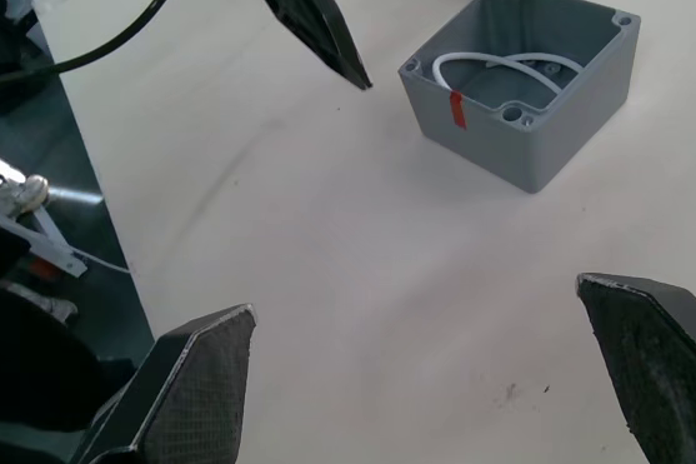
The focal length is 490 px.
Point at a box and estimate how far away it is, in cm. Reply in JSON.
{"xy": [519, 89], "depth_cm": 23.8}
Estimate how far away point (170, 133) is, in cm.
30.4
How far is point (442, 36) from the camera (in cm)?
22.1
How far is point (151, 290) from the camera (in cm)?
24.8
